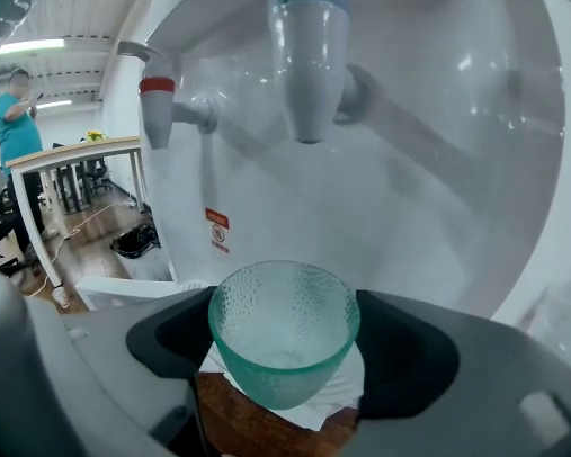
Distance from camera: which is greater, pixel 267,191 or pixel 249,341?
pixel 267,191

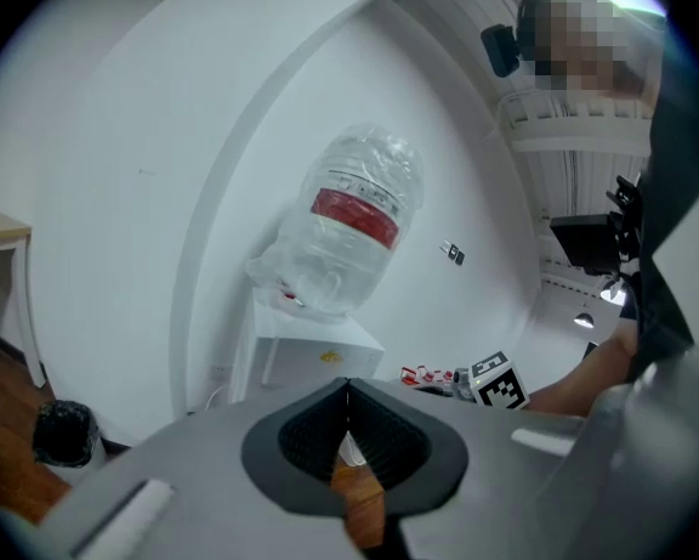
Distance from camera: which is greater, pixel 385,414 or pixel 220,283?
pixel 220,283

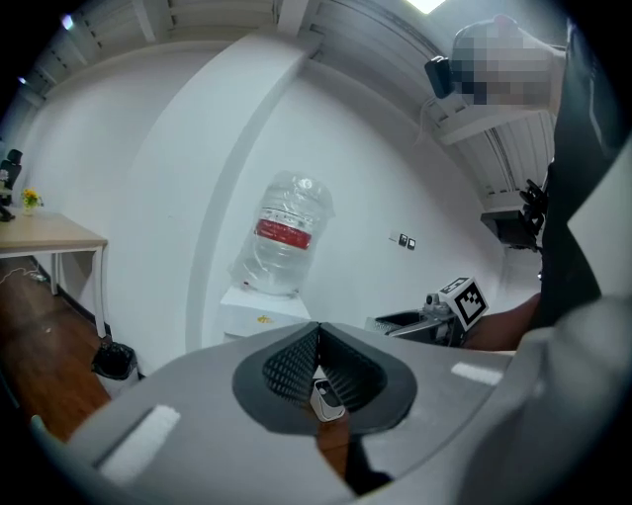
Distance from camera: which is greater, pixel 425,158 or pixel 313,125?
pixel 425,158

